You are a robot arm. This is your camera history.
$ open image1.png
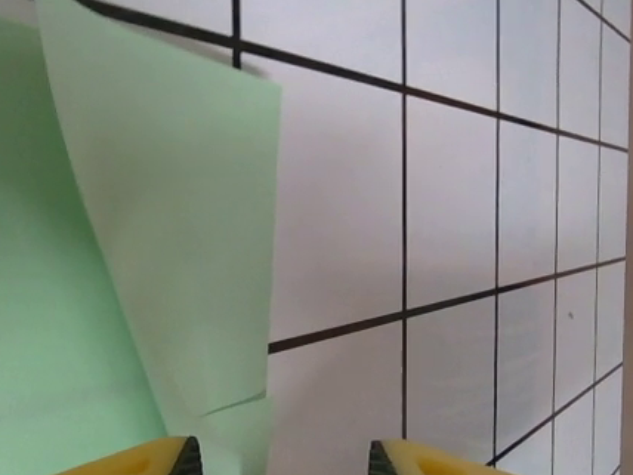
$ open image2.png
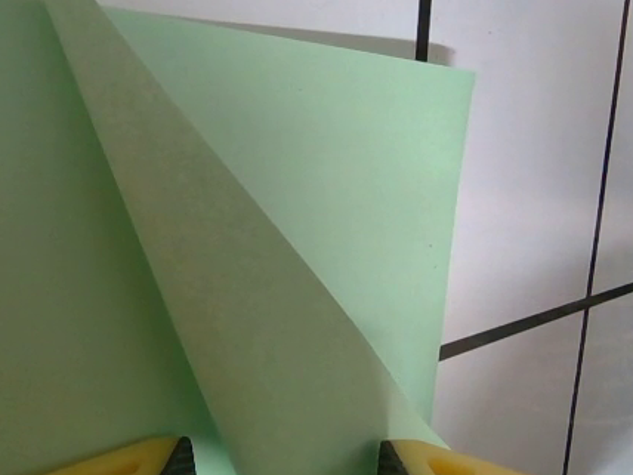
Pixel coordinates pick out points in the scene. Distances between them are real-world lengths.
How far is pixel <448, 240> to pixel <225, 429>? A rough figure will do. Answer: 3 inches
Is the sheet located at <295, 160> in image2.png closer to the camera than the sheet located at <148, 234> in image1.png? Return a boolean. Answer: True
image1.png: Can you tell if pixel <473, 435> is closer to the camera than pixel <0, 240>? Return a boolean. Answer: False
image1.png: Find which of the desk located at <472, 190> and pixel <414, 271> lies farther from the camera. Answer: The desk located at <472, 190>
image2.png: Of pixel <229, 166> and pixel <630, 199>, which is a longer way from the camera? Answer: Pixel <630, 199>
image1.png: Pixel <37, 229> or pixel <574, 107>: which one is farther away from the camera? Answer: Pixel <574, 107>
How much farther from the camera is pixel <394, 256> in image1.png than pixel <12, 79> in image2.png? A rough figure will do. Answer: 8 inches
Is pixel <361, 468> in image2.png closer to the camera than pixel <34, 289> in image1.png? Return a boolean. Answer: True
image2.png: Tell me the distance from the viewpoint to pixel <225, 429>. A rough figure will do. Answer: 3 inches
